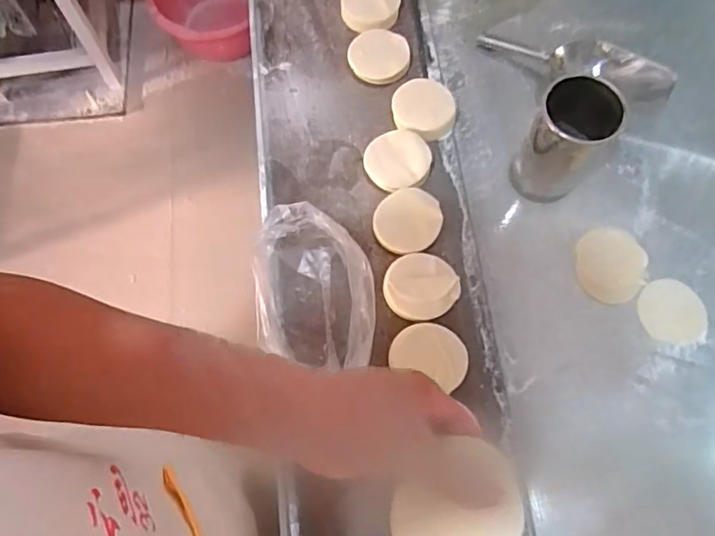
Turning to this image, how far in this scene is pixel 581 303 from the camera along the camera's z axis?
0.712 meters

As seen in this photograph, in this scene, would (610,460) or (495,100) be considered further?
(495,100)

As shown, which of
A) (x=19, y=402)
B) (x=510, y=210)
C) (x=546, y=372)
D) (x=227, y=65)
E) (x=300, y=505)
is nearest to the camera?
(x=19, y=402)

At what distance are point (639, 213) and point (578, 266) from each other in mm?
123

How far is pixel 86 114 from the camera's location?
1.764m

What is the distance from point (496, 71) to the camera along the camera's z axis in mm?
857

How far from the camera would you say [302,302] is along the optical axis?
0.696 m

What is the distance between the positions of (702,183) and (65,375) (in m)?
0.829

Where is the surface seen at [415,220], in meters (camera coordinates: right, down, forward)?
(0.074, -0.061, 0.702)

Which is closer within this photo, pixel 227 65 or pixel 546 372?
pixel 546 372

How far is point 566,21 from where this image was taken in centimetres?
87.7

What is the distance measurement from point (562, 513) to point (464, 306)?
0.844ft

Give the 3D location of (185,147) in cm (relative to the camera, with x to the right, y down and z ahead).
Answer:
(-58.6, -41.0, 181.8)

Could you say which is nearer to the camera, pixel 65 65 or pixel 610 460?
pixel 610 460

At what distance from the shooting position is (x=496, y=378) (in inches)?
26.35

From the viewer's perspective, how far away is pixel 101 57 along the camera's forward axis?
1719 mm

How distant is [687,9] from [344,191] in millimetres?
647

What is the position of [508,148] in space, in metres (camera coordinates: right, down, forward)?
(0.218, -0.172, 0.790)

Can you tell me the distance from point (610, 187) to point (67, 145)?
166.1 centimetres

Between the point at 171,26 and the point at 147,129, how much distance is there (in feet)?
1.125

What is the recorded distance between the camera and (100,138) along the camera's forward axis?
1758 mm

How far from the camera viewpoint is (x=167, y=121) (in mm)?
1823

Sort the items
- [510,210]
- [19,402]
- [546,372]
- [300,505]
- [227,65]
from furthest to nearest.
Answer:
[227,65] → [510,210] → [546,372] → [300,505] → [19,402]
